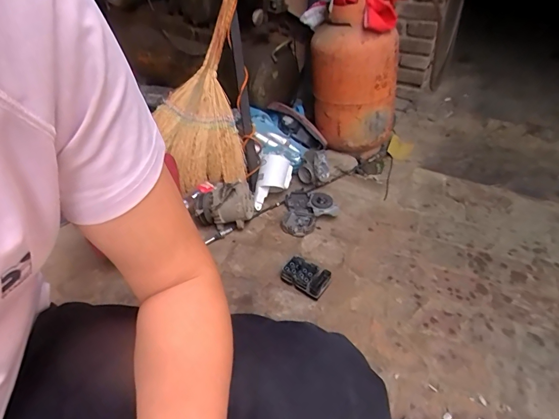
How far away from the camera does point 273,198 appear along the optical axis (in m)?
1.285

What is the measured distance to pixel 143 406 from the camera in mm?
262

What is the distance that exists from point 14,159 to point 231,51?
123.5 cm

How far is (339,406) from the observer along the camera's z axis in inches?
11.69

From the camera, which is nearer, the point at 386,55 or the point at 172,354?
the point at 172,354

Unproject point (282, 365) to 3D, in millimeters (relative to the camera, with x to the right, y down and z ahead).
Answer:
(3, 131, 310)

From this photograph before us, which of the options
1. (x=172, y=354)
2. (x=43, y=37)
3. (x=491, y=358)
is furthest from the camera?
(x=491, y=358)

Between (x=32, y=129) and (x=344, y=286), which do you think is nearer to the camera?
(x=32, y=129)

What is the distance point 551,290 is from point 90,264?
1251 millimetres

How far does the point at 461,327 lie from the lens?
0.909m

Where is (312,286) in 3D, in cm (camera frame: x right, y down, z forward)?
(8.8, 20.8, 99.4)

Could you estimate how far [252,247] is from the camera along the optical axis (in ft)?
3.688

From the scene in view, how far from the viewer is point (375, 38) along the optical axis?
1260mm

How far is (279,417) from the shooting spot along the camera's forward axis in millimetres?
289

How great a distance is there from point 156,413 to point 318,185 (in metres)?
1.140

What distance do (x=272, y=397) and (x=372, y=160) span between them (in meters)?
1.301

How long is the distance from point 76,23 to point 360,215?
1124 mm

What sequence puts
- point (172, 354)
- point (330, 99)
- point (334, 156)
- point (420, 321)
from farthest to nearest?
point (334, 156) > point (330, 99) > point (420, 321) > point (172, 354)

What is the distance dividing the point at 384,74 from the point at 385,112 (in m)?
0.153

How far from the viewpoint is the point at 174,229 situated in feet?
1.058

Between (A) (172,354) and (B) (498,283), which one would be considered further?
(B) (498,283)

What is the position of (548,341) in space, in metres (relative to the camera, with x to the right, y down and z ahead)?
(0.636, 0.311, 0.871)

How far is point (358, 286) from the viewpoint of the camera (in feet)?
3.350
